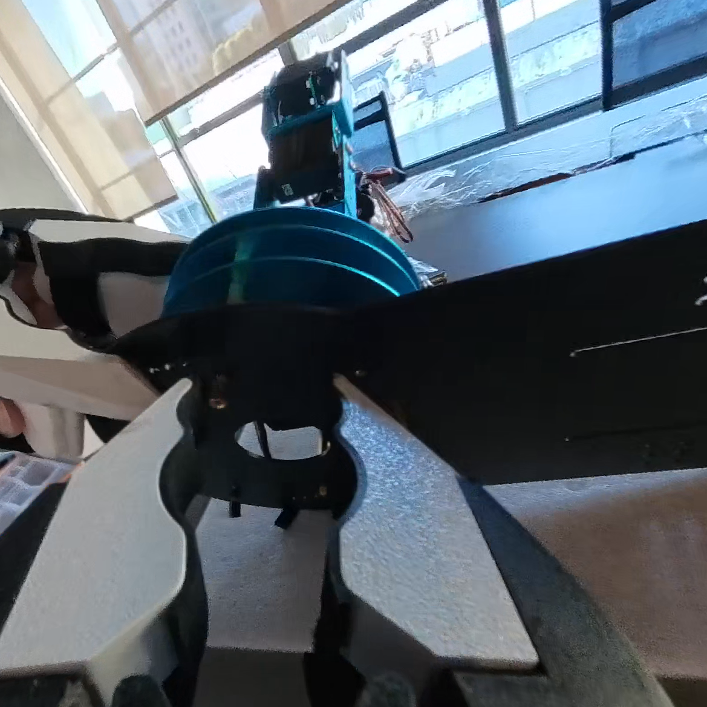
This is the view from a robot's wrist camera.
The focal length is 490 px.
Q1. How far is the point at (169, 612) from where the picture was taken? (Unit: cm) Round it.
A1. 6 cm

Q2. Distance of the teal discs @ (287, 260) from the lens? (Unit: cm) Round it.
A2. 18 cm

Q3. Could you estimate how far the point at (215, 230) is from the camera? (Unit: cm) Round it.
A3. 19 cm

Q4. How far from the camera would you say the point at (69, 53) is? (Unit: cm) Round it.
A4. 392 cm

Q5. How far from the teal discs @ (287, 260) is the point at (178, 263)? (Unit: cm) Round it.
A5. 6 cm

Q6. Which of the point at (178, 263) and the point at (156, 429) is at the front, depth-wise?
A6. the point at (156, 429)

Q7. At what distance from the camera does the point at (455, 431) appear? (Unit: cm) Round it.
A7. 19 cm

